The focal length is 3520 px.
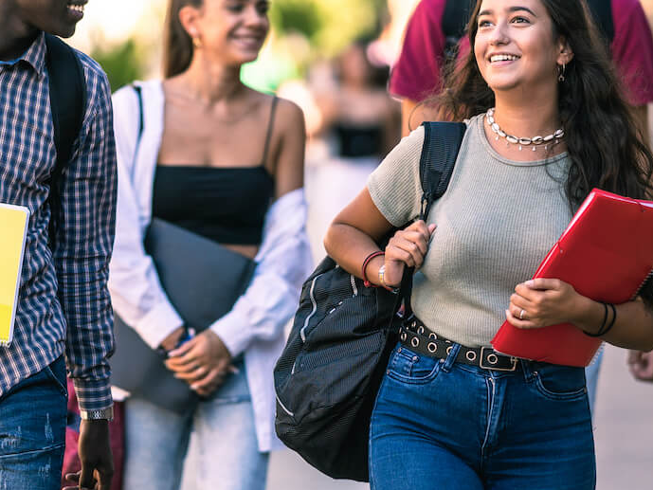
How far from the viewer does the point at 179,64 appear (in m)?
9.32

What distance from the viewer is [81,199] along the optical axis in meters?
6.96

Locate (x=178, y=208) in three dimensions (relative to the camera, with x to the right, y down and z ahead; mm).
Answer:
(-373, -91, 8856)

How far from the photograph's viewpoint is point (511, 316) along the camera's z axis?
6.36 m

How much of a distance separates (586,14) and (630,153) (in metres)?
0.28

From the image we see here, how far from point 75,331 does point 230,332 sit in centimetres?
156

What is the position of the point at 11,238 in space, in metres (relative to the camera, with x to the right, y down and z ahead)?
(-0.58, -0.01, 6.46)

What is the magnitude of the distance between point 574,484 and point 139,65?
70.6 ft

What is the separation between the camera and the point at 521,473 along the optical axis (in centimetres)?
657

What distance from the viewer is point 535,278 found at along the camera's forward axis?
6.34 meters

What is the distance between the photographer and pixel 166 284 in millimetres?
8747

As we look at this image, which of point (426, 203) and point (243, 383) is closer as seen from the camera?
point (426, 203)

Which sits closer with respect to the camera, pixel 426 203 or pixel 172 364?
pixel 426 203

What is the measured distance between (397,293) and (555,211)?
398 millimetres

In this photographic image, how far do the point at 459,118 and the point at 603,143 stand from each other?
23.3 inches

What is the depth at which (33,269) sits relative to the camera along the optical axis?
6712 mm

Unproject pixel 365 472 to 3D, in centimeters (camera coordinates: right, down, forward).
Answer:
(8, 45, 703)

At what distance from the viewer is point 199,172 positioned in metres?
8.82

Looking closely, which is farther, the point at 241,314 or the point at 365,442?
the point at 241,314

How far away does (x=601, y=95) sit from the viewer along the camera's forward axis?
6769mm

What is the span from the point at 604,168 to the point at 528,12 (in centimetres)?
33
